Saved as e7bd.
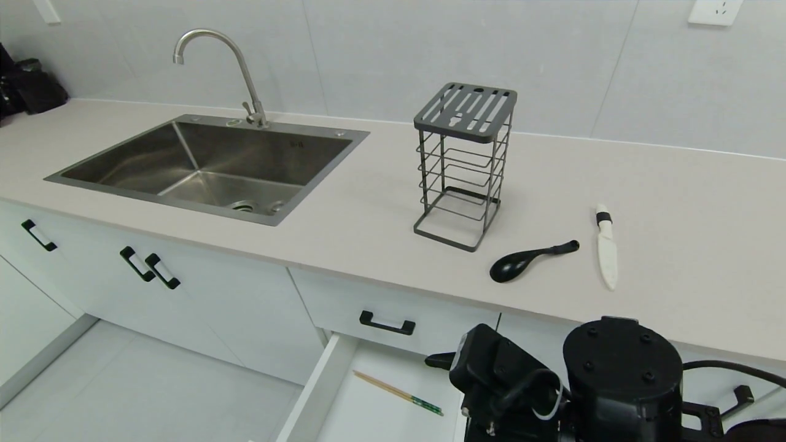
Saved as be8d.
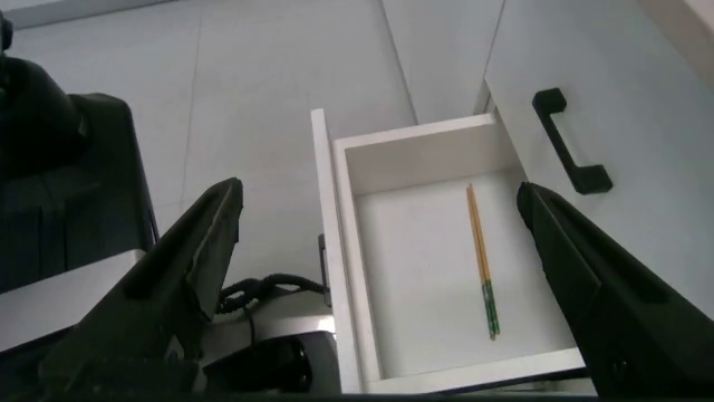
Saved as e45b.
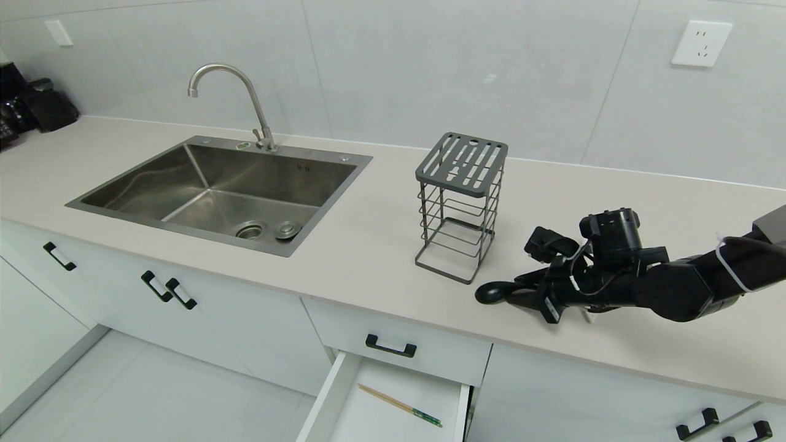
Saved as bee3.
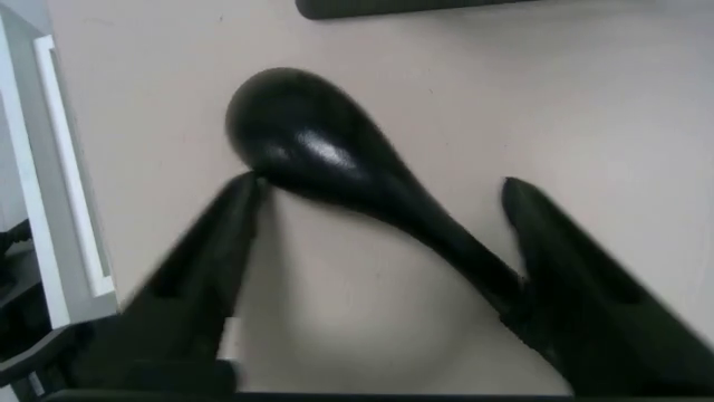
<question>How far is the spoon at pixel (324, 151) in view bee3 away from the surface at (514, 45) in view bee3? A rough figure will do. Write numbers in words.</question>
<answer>one hundred five millimetres</answer>
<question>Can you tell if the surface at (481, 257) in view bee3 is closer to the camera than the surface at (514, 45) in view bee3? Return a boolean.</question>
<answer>true</answer>
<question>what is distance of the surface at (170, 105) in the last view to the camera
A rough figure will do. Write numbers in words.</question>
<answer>one hundred thirty-seven millimetres</answer>
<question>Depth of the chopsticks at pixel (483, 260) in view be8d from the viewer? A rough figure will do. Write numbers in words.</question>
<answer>five hundred twenty-six millimetres</answer>
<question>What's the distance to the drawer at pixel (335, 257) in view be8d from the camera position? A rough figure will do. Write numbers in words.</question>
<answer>three hundred eighty-eight millimetres</answer>
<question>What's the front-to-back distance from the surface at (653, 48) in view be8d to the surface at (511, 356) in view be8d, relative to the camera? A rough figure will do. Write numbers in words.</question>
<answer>two hundred sixty-one millimetres</answer>
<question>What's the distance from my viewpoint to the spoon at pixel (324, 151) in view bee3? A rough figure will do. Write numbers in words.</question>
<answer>one hundred nine millimetres</answer>
